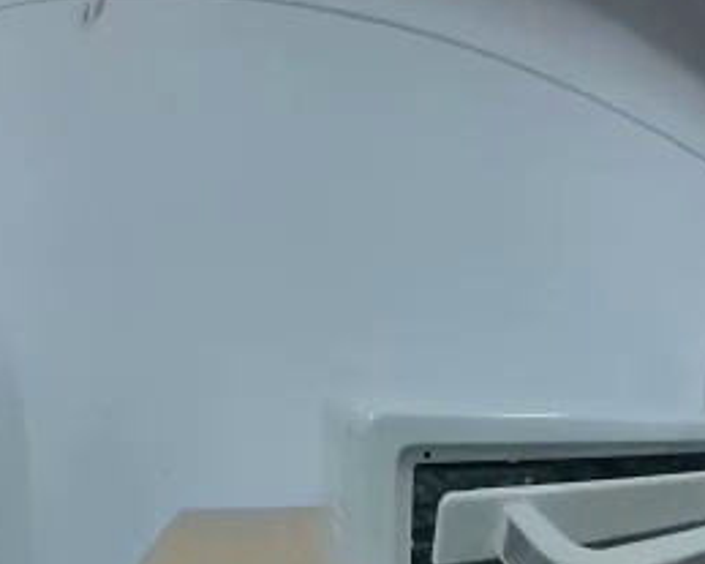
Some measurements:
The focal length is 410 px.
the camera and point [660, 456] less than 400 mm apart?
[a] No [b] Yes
b
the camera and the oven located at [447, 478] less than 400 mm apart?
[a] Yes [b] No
a
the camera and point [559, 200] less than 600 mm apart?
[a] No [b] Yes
a
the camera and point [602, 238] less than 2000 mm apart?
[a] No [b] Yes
b
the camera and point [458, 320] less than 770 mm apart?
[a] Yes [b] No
b
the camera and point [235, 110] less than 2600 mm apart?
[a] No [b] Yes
b
